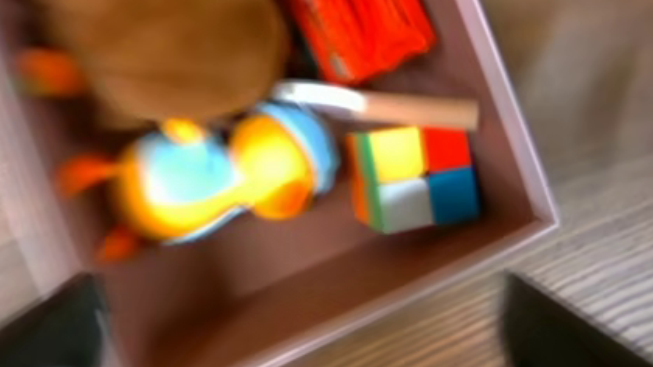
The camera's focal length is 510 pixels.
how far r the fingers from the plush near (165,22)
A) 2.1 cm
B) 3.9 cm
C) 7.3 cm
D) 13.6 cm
D
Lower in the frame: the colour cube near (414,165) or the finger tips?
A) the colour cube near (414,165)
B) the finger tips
B
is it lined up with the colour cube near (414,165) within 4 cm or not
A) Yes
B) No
B
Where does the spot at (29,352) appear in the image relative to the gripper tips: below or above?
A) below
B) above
A
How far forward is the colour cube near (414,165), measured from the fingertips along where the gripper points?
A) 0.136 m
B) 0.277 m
A
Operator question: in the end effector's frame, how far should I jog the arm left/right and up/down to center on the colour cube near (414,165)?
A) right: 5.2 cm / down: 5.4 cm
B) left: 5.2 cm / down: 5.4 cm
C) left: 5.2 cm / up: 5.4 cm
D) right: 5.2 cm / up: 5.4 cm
A
